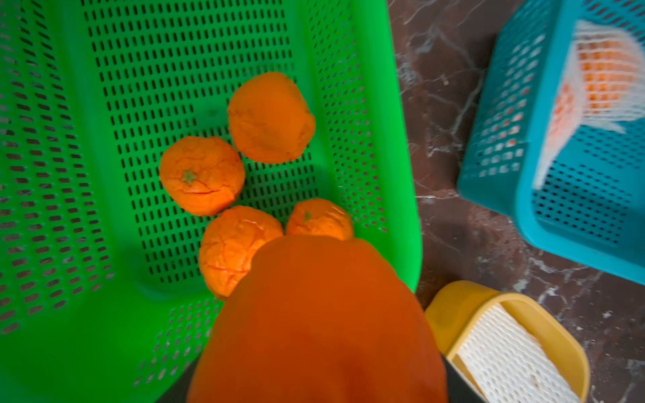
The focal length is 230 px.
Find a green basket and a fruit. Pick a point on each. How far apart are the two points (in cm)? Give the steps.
Green basket: pixel (122, 76), depth ≈ 19.6 cm
Fruit: pixel (272, 122), depth ≈ 16.0 cm
Difference in the image plane ≈ 14.7 cm
Depth difference = 19.6 - 16.0 = 3.6 cm
Straight-line distance = √(difference in the image plane² + depth difference²) = √(14.7² + 3.6²) = 15.1 cm
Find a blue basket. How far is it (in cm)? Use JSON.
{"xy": [581, 219], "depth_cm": 29.3}
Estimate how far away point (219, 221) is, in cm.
17.0
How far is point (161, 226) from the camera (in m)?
0.21
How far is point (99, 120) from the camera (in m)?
0.20
